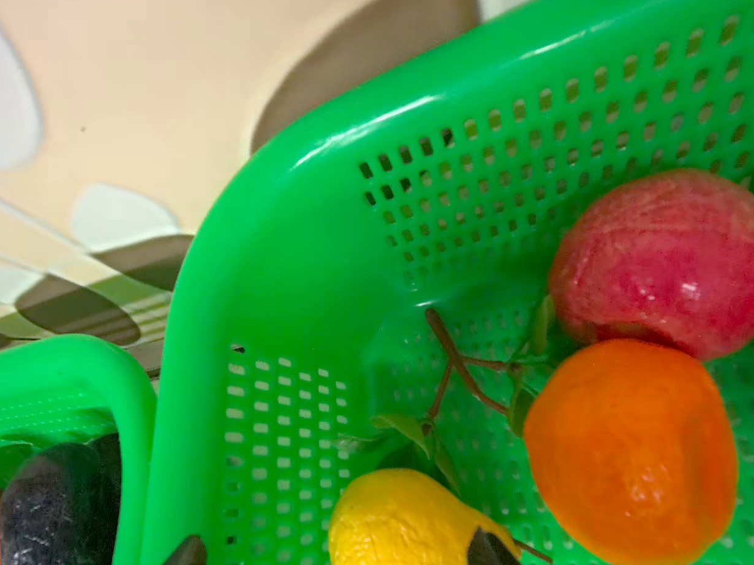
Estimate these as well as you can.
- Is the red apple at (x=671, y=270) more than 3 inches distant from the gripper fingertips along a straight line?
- yes
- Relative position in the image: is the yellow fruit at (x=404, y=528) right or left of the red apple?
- left
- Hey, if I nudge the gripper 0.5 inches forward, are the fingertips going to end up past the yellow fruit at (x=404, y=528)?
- no
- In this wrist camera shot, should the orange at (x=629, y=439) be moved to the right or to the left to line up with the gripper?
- left
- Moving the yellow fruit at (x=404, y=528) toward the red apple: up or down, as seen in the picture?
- up
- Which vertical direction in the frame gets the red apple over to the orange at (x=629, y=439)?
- down
